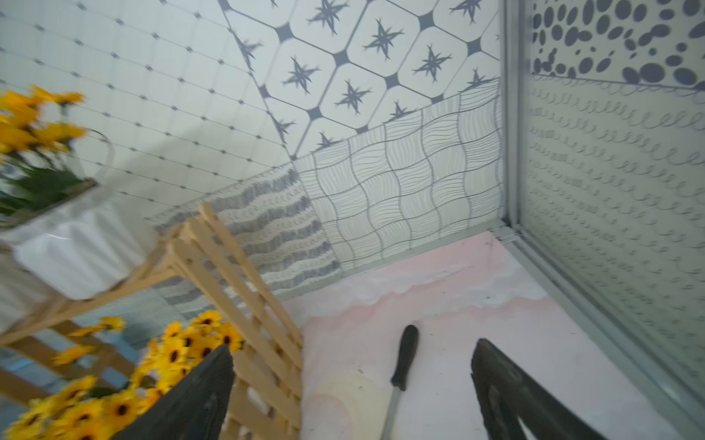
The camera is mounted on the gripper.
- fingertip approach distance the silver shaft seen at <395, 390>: 0.142 metres.
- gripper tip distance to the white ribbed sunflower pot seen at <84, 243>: 0.296 metres.
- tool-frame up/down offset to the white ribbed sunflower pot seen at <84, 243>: 0.042 metres down.
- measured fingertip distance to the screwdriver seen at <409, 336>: 0.327 metres.
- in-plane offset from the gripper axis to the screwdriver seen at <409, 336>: 0.092 metres right / 0.240 metres down.
